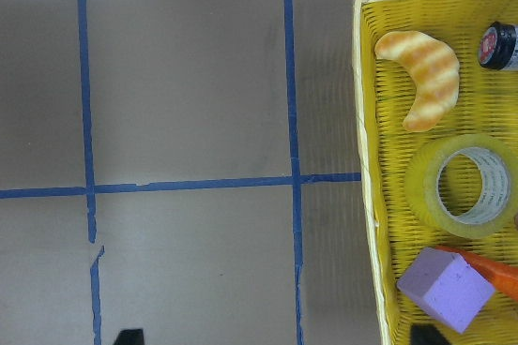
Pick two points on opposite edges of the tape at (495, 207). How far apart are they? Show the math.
Physical span ≈ 10.8 cm
Edge pixels: (448, 231), (480, 134)
Span in pixels = √((480 − 448)² + (231 − 134)²) = 102 px
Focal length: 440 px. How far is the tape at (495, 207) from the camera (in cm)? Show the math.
Depth = focal length × physical span / span in pixels = 440 × 10.8 / 102 = 46.6 cm
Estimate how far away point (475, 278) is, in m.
0.449
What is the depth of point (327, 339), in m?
0.521
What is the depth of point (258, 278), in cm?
51.9
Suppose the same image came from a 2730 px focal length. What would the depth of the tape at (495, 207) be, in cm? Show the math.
Depth = focal length × physical span / span in pixels = 2730 × 10.8 / 102 = 289.1 cm
